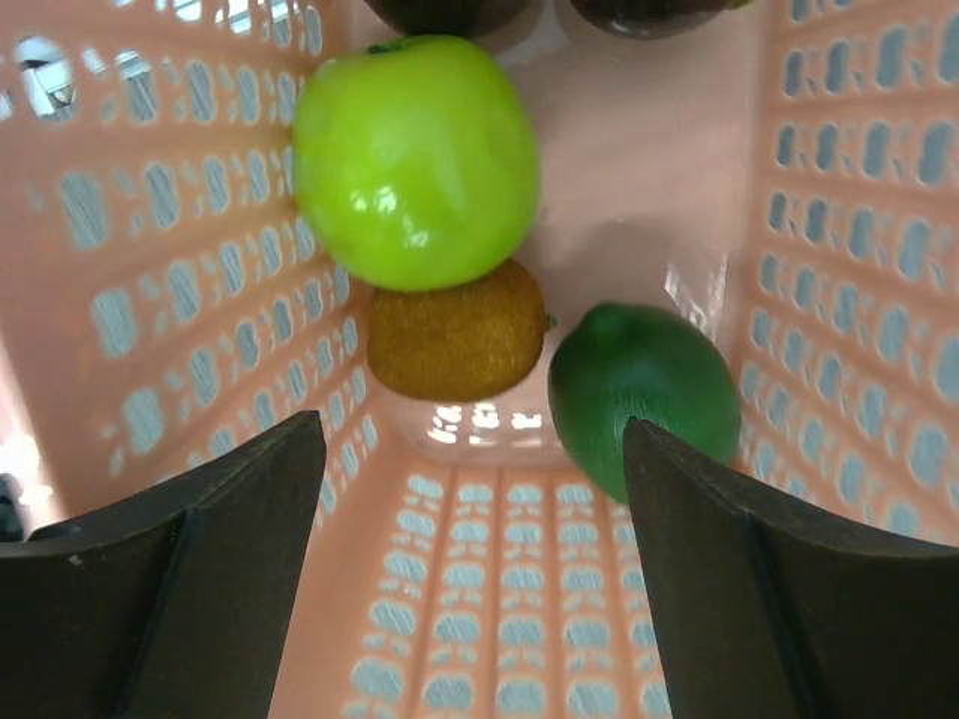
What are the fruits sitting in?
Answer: A pale pink plastic basket
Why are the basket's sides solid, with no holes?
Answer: They aren't solid; they have many holes
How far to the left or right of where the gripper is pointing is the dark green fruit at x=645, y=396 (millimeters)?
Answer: Right by 57 mm
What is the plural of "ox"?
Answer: Oxen
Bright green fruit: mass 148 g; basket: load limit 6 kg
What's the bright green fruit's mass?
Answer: The bright green fruit's mass is 148 g.
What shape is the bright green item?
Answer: Round
